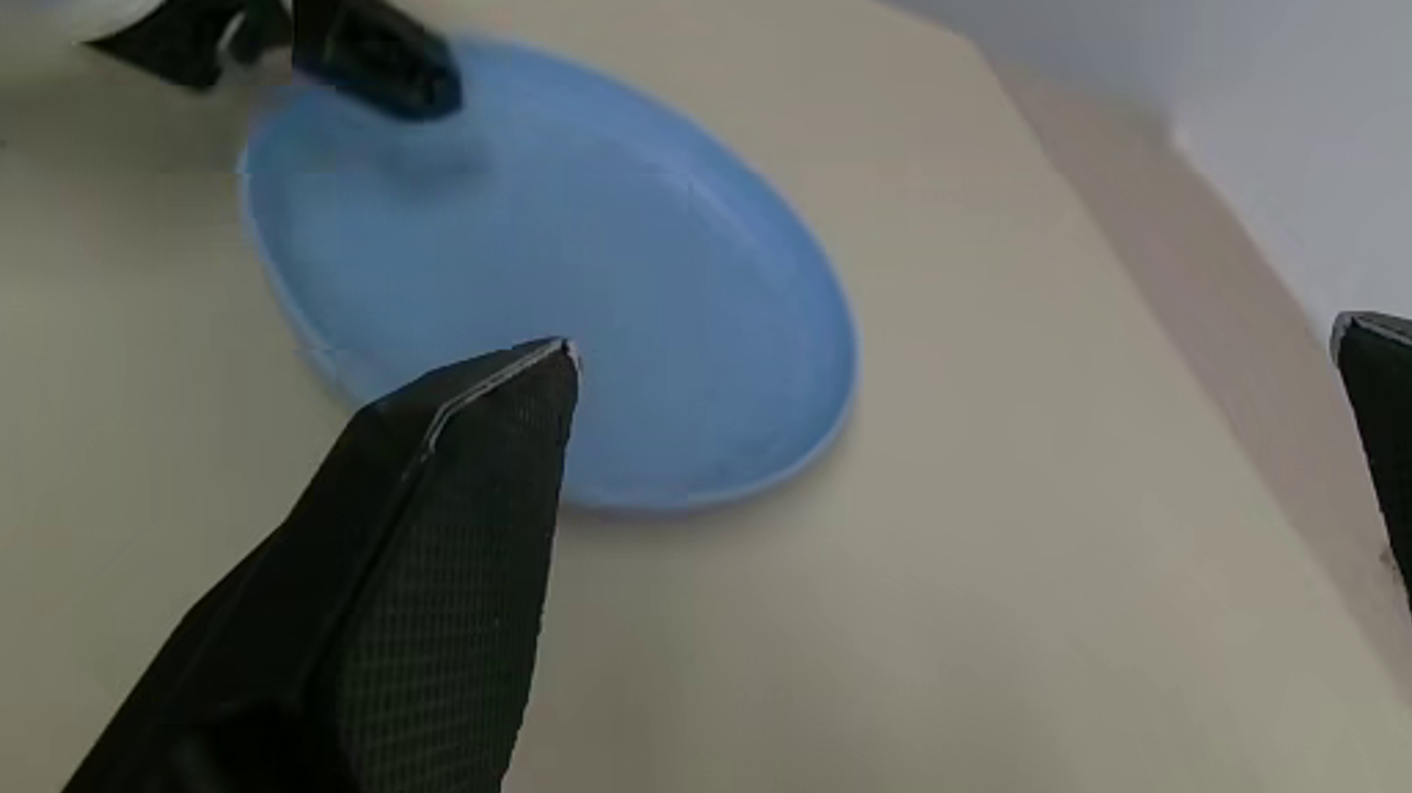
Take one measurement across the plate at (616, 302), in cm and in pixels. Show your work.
True size ≈ 19.1 cm
Opposite edges: (254, 134), (846, 408)
Size in pixels = sqrt((846 - 254)^2 + (408 - 134)^2) = 652 px
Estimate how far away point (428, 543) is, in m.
0.07
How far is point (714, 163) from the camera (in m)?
0.43
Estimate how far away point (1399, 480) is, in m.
0.09
